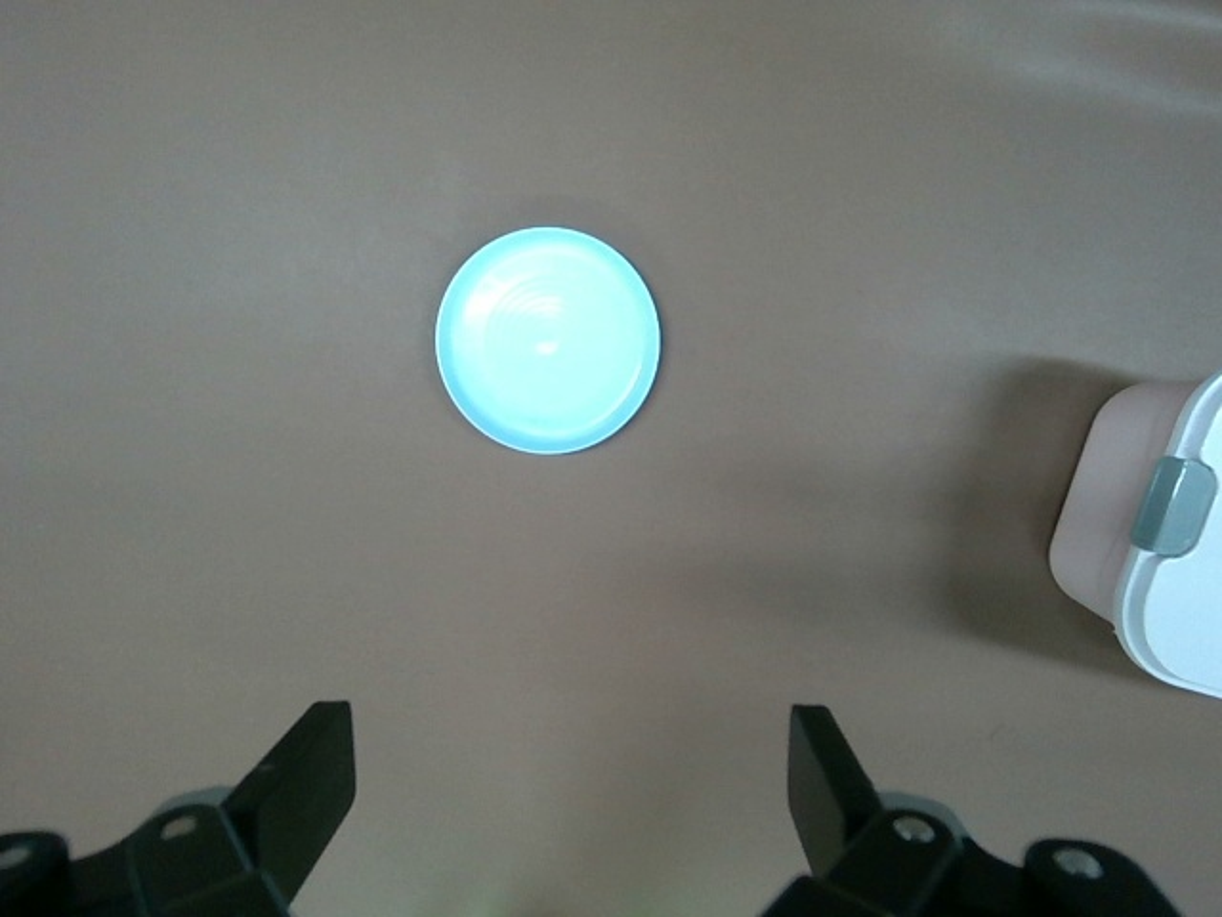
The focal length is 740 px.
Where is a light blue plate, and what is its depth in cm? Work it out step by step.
Pixel: (548, 339)
Edge pixels: (468, 261), (627, 420)
Size in pixels = √((627 - 468)² + (420 - 261)²) = 225 px
Actual size ≈ 18.4 cm
Depth = focal length · actual size / size in pixels = 740 · 18.4 / 225 = 60.5 cm
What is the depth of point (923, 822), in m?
0.106
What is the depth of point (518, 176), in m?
0.609
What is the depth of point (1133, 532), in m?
0.505
